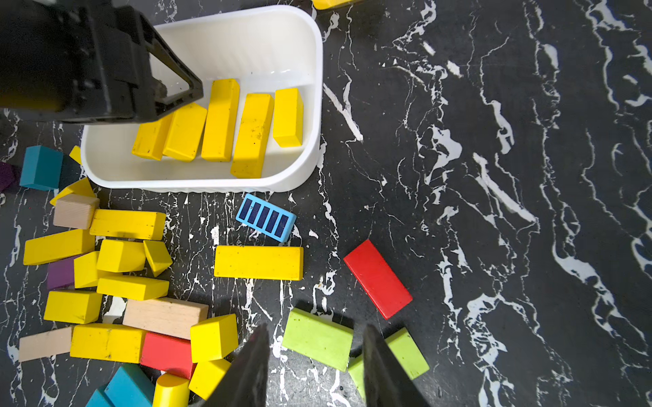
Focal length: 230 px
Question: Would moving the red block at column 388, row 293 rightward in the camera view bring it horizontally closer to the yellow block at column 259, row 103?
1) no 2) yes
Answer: 1

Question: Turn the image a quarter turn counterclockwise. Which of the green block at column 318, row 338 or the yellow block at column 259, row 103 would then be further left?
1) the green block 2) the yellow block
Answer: 2

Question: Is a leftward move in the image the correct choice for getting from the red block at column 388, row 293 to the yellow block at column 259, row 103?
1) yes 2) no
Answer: 1

